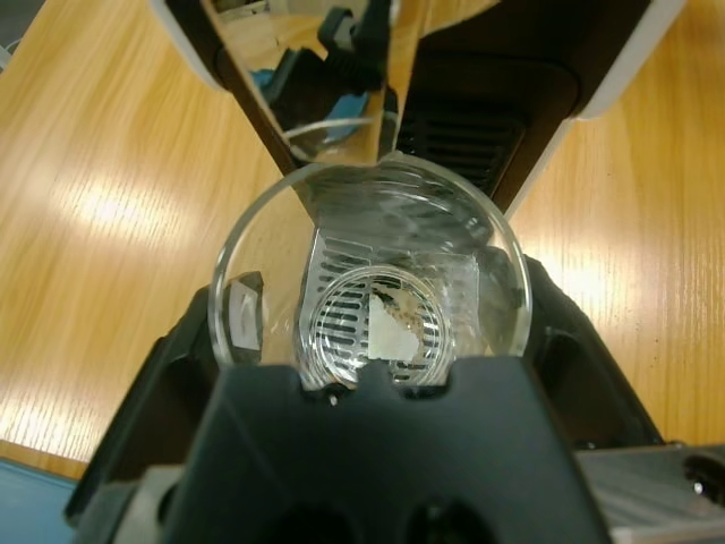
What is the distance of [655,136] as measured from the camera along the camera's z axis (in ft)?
0.637

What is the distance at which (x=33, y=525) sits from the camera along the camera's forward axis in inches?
6.81

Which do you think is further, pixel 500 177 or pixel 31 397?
pixel 31 397

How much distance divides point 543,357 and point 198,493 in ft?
0.261

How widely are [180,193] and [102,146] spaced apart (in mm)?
78

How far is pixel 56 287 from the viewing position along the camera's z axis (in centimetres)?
21.1

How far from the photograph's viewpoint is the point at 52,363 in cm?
19.8

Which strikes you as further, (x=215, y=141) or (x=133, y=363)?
(x=215, y=141)

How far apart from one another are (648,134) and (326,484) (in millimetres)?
257

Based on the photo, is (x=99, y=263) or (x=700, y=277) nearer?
(x=700, y=277)

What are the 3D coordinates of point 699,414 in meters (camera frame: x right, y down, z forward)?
(0.158, 0.058, 0.157)

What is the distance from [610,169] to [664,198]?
0.108 ft

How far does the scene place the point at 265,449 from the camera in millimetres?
47

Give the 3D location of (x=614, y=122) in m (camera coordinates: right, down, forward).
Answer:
(0.146, -0.102, 0.199)

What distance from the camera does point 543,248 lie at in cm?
18.5

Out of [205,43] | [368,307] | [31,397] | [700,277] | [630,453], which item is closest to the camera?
[630,453]

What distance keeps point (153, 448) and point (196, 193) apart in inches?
7.40

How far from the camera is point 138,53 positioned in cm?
25.3

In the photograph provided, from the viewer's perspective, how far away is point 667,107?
198mm

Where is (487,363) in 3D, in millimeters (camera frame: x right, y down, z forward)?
(20, 12, 56)

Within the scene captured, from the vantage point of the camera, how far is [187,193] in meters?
0.217

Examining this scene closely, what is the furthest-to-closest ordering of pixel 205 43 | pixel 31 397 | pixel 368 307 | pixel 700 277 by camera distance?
pixel 31 397
pixel 700 277
pixel 368 307
pixel 205 43

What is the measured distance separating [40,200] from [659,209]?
394mm
